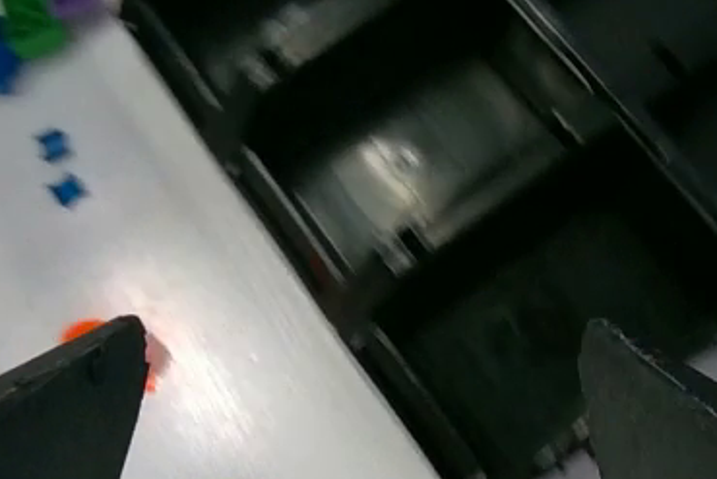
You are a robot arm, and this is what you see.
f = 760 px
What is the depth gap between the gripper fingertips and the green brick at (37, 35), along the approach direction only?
About 32.7 centimeters.

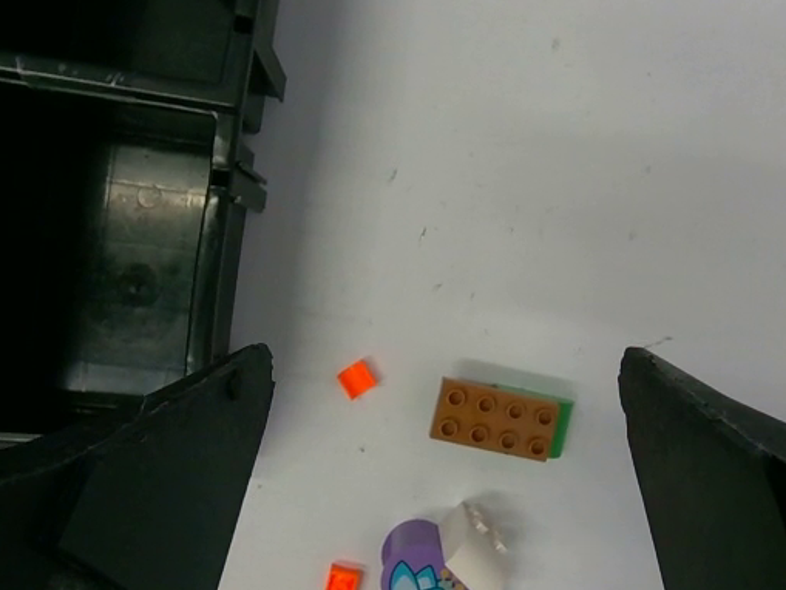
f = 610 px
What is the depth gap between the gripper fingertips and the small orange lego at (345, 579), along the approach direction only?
About 0.6 centimeters.

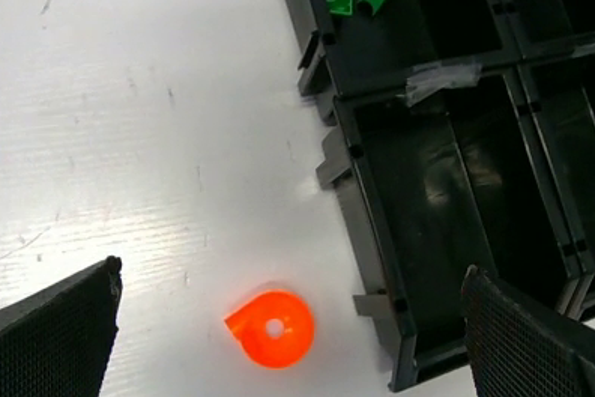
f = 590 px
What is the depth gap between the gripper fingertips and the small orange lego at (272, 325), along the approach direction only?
About 9.4 centimeters.

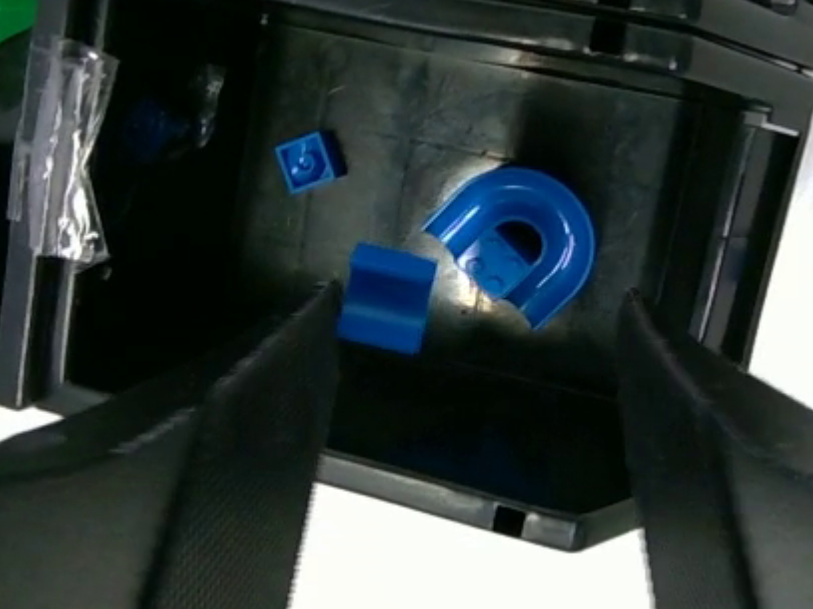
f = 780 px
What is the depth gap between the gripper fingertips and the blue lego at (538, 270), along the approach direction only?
About 5.6 centimeters.

